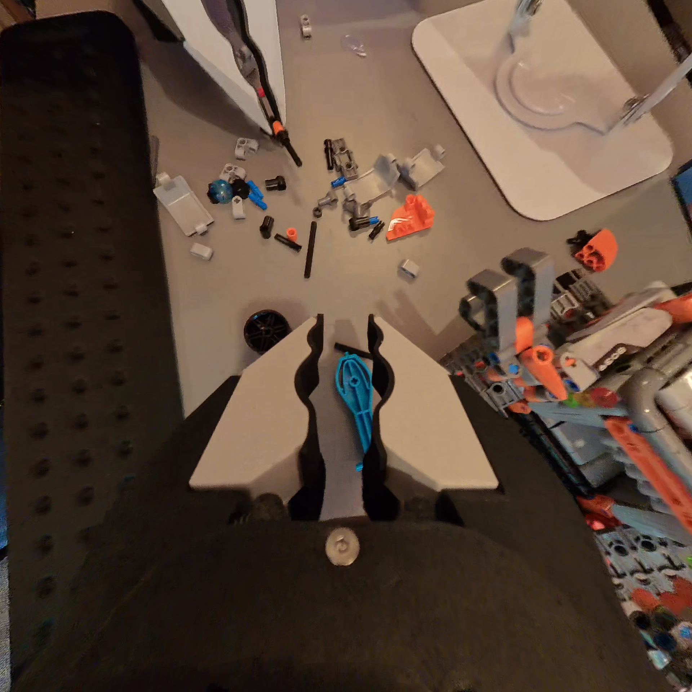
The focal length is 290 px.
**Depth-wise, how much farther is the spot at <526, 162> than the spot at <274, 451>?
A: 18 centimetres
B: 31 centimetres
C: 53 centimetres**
A

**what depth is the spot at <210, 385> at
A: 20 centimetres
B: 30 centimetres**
A

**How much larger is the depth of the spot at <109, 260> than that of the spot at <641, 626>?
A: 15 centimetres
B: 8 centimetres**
B

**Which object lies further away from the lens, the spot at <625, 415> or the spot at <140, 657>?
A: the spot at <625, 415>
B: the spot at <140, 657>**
A

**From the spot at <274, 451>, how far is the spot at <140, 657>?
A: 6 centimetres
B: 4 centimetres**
B

